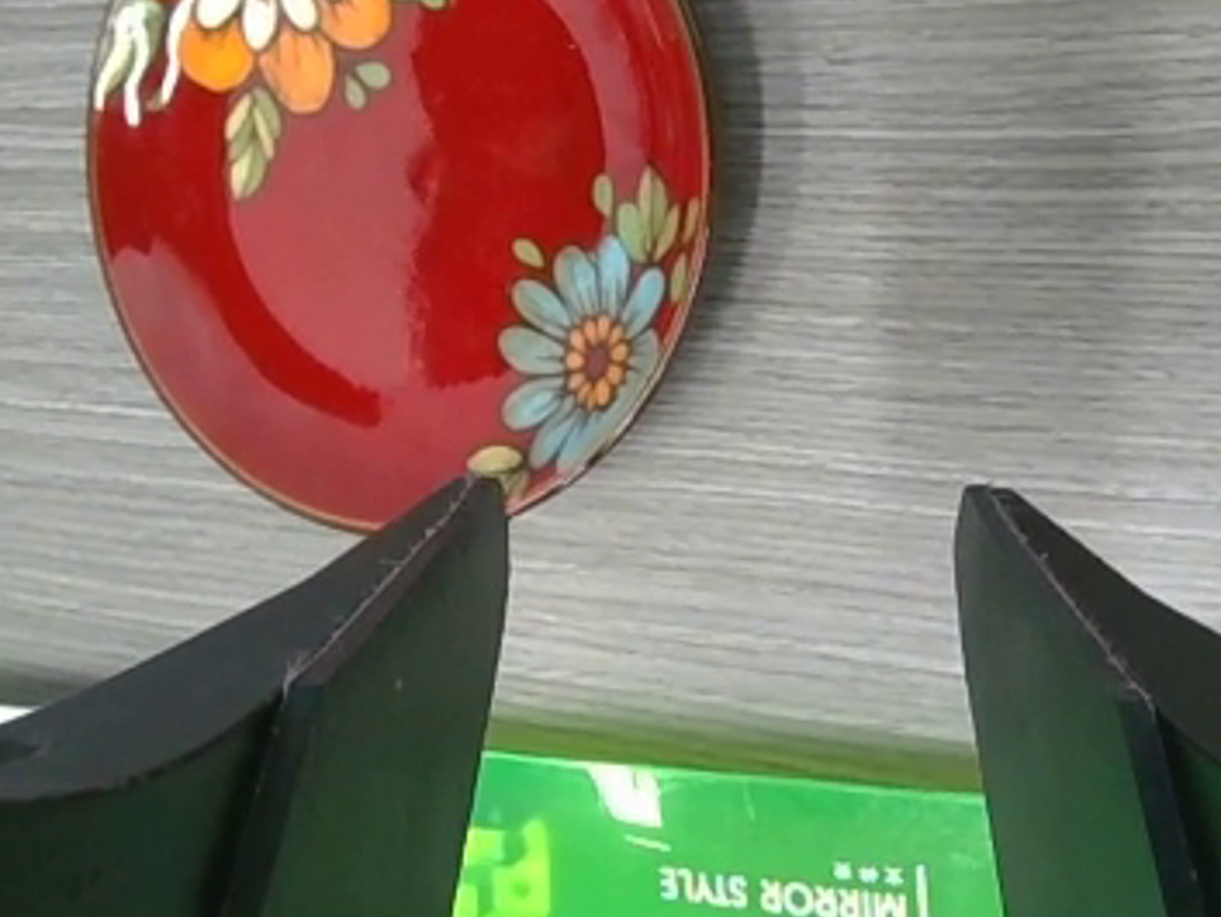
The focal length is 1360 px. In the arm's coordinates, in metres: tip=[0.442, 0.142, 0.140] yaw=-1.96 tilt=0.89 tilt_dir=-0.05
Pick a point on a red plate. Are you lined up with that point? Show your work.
Red plate: pixel (399, 143)
Where the gripper would land if it went straight down: (967, 413)
Gap right in the image ≈ -0.116 m
Gap up in the image ≈ 0.053 m
Image right, in the arm's axes = (cos(yaw), sin(yaw)) = (cos(-1.96), sin(-1.96)) = (-0.379, -0.925)
Image up, in the arm's axes = (-sin(yaw), cos(yaw)) = (0.925, -0.379)
Move = gap right · image right + gap up · image up = -0.116 · (-0.379, -0.925) + 0.053 · (0.925, -0.379) = (0.093, 0.087) m
New position = tip + move = (0.442, 0.142) + (0.093, 0.087) = (0.535, 0.229) m
Length of the move = √(0.093² + 0.087²) = 0.127 m
Lined up (within 0.02 m)? 0.127 ≥ 0.02, so no
